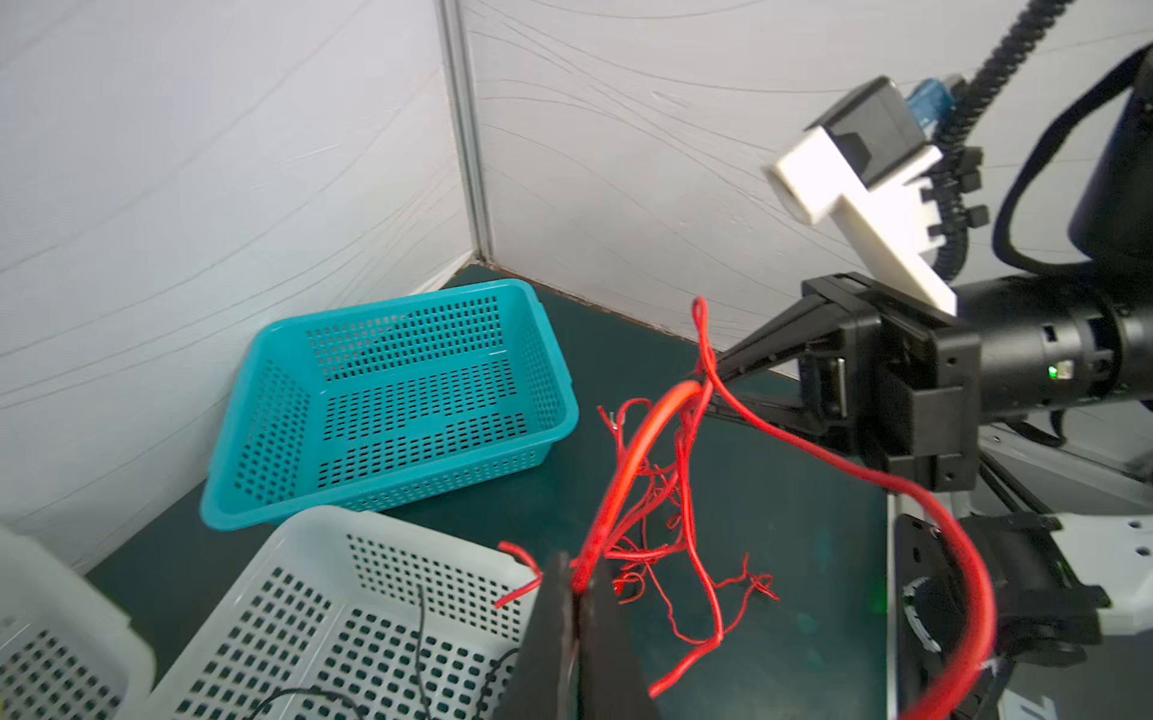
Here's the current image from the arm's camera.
Prompt: From what you can see on screen, is the white basket located at <318, 616> up or down from the blue basket located at <398, 401>?
Response: Down

Prompt: Left or right: in which direction does the white basket located at <318, 616> need to move to be horizontally centred, with the camera kept still?
Response: Right

Prompt: In terms of width, is the blue basket located at <398, 401> smaller than 55 cm?
Response: Yes

Prompt: Depth relative to the camera, the white basket located at <318, 616> vs the blue basket located at <398, 401>: closer or farther?
Response: Closer

Prompt: Right or left? Which way must the blue basket located at <398, 401> be moved for it to appear horizontally centred in the photo?
Response: Right

